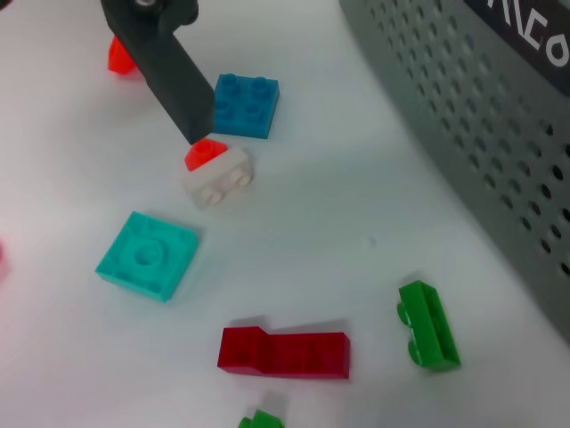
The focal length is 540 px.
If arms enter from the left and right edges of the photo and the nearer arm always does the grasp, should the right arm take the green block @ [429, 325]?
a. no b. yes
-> b. yes
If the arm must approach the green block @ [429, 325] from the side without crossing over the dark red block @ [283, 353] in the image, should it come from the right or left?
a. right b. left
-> a. right
